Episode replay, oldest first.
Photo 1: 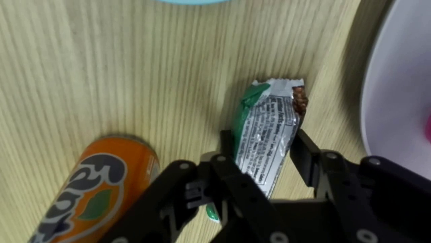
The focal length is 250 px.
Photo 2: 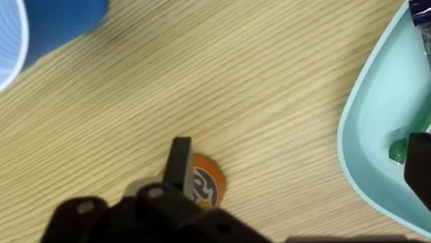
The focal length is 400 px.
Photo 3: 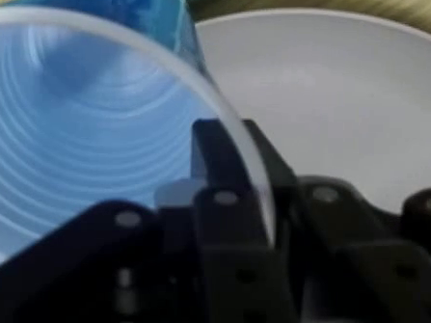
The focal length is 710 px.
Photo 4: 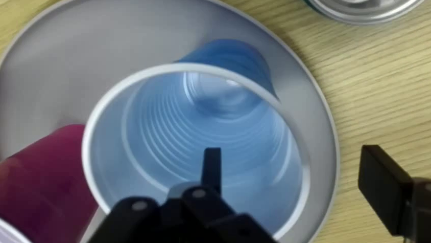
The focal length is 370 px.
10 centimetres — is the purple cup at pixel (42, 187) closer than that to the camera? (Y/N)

N

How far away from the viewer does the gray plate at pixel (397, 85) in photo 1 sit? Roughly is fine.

~16 centimetres

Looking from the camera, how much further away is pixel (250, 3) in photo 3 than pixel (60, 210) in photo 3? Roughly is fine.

~9 centimetres

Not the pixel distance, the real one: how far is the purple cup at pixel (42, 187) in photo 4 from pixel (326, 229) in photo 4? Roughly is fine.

~22 centimetres

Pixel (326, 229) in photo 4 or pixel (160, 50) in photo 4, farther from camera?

Pixel (326, 229) in photo 4

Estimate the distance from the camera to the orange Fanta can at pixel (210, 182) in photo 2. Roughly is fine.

~32 centimetres

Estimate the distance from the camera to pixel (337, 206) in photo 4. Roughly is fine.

~30 centimetres

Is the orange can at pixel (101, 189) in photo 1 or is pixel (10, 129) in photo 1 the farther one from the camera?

Pixel (10, 129) in photo 1

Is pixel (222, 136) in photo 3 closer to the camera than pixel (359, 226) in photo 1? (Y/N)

N

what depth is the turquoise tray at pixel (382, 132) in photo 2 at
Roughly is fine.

~29 centimetres

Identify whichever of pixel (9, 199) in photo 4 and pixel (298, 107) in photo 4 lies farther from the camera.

Pixel (298, 107) in photo 4

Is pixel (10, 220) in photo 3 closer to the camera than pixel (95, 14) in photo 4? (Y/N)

Y

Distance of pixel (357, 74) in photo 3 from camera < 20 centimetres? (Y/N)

N

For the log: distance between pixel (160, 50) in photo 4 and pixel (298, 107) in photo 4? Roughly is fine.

~10 centimetres

